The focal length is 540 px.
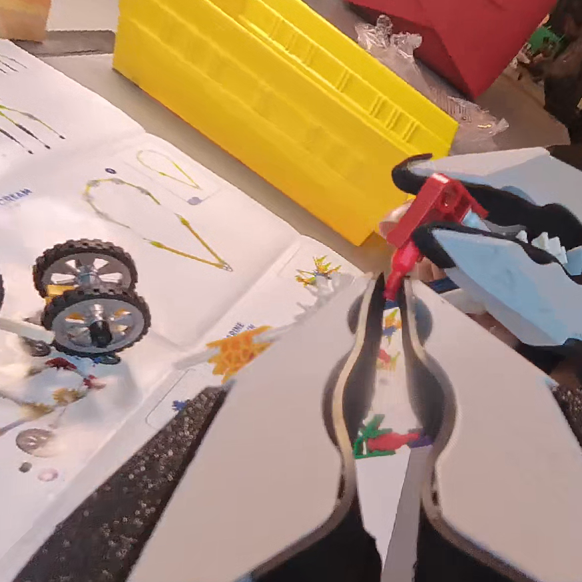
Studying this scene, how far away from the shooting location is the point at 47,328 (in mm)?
268

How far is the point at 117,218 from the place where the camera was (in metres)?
0.378

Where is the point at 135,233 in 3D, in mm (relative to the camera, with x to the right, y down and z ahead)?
(-90, -34, 374)

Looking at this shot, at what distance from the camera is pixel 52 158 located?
1.297 feet

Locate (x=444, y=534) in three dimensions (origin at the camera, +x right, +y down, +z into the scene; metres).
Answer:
(0.021, 0.032, 0.065)

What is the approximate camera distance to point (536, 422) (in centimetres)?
8.0

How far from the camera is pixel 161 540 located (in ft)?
0.236

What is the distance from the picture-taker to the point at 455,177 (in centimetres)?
14.7

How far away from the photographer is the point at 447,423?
0.295 ft

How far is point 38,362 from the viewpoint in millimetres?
277

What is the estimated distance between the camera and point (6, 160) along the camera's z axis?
37.4cm
